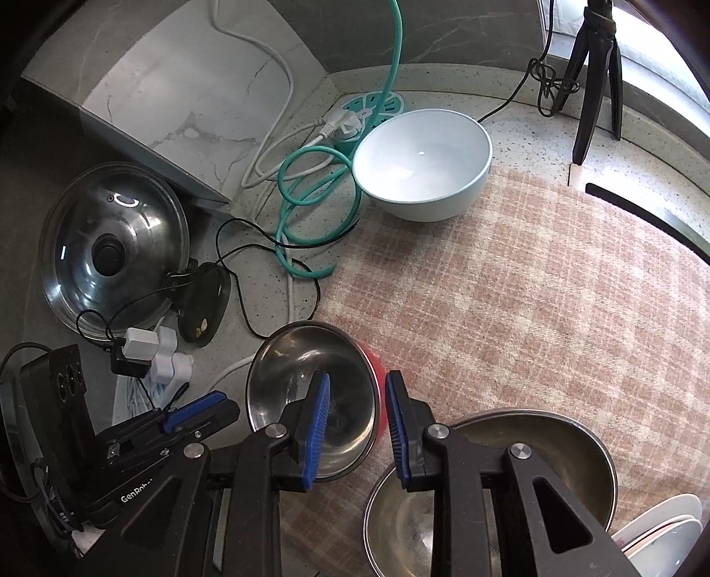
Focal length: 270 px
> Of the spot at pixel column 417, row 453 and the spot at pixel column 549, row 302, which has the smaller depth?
The spot at pixel column 417, row 453.
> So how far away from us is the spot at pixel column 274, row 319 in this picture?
Roughly 0.311 metres.
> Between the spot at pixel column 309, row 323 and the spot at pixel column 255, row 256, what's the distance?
Roughly 0.218 metres.
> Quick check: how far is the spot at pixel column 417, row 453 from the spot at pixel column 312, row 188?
Roughly 0.298 metres.
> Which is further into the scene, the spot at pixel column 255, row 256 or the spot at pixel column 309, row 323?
The spot at pixel column 255, row 256.
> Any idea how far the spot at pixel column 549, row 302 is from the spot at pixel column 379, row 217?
Roughly 0.160 metres.
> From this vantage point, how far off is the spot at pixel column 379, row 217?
Roughly 0.236 metres.
